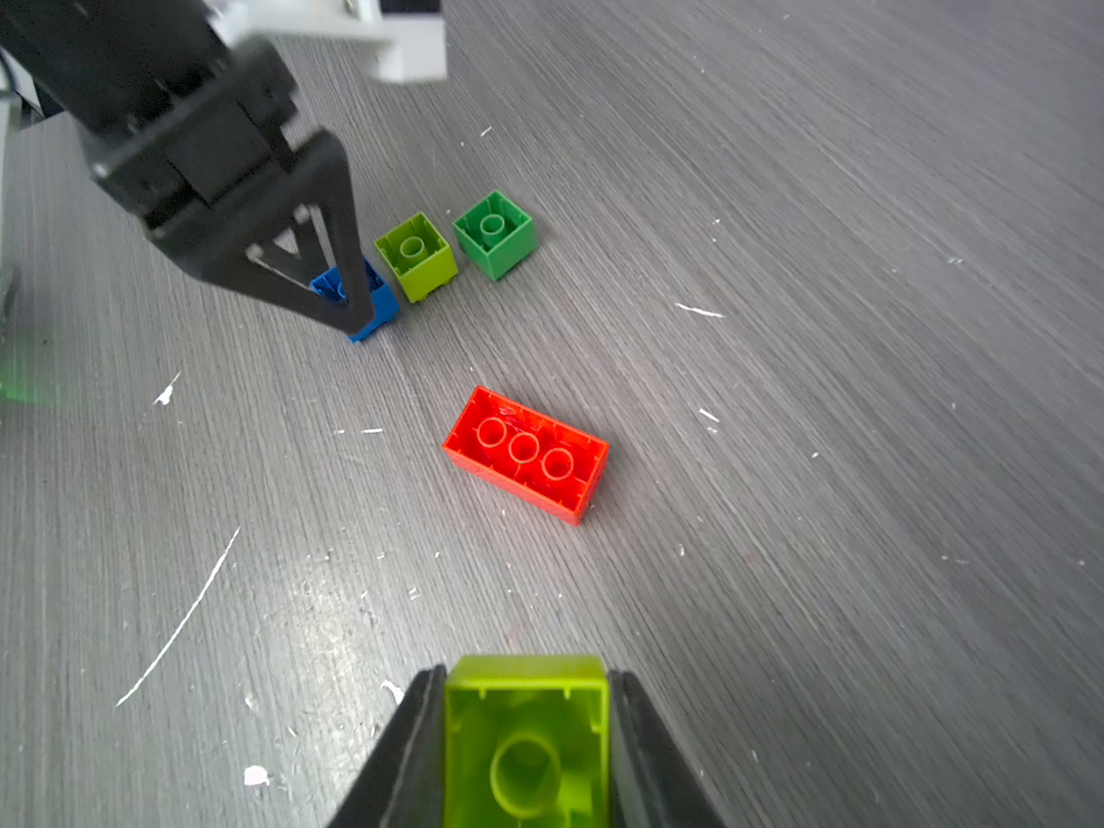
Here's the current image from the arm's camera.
Camera depth of the lime square brick at [529, 733] relative to the dark green oblong lego brick at [497, 230]: closer.
Toward the lime square brick at [529, 733], the dark green oblong lego brick at [497, 230] must move in the image in this vertical direction: down.
